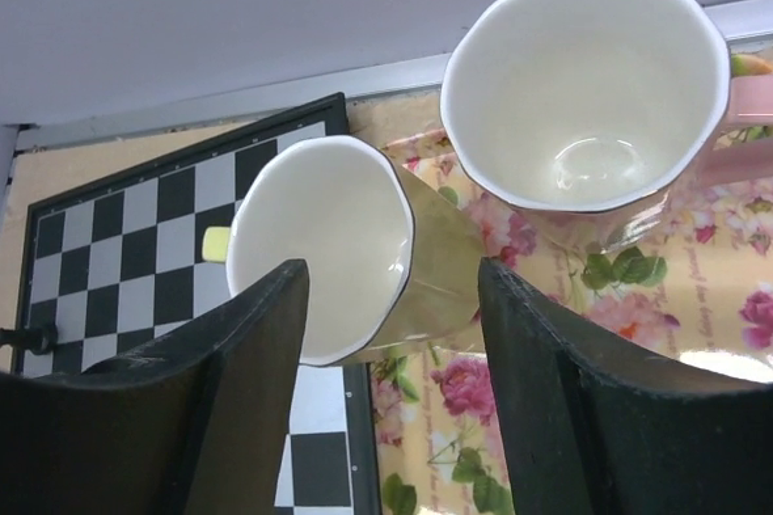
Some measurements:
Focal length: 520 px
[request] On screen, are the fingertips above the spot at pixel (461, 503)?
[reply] yes
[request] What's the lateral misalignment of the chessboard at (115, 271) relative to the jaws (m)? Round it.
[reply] left: 0.20 metres
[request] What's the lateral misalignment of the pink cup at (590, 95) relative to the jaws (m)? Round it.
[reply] right: 0.08 metres
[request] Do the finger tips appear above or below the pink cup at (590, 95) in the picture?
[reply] below
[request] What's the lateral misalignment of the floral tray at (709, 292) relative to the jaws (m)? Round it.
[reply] right: 0.14 metres
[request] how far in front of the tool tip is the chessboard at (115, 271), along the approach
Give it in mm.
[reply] 119 millimetres
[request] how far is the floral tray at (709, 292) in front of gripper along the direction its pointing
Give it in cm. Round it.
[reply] 3 centimetres
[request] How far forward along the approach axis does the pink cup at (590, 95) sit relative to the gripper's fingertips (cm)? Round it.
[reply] 8 centimetres
